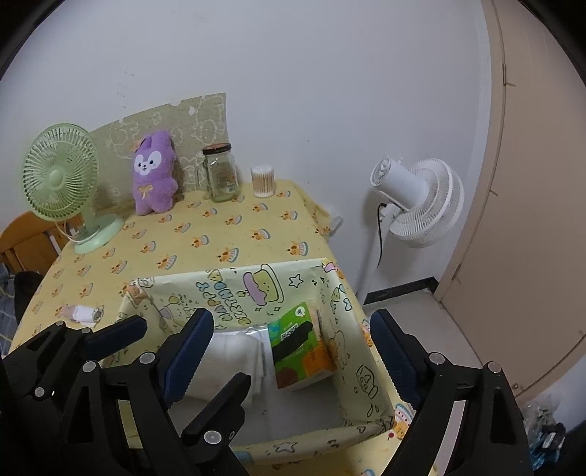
spatial distance the white standing fan seen at (x=418, y=201) to the dark lid seen at (x=217, y=148) = 54.0 cm
direct distance the surface at (x=300, y=177)–the counter seen at (x=205, y=234) = 36.5 cm
distance from camera to the white standing fan seen at (x=418, y=201) = 54.9 cm
range the purple plush bunny seen at (x=152, y=179) to the surface at (x=347, y=369) = 57.1 cm
the surface at (x=347, y=369) observed depth = 14.6 cm
nearer to lens (the dark lid seen at (x=217, y=148) / the surface at (x=300, y=177)) = the dark lid seen at (x=217, y=148)
the purple plush bunny seen at (x=152, y=179) distance from viewpoint = 46.9 cm
viewer distance to the counter seen at (x=205, y=234) = 42.1 cm
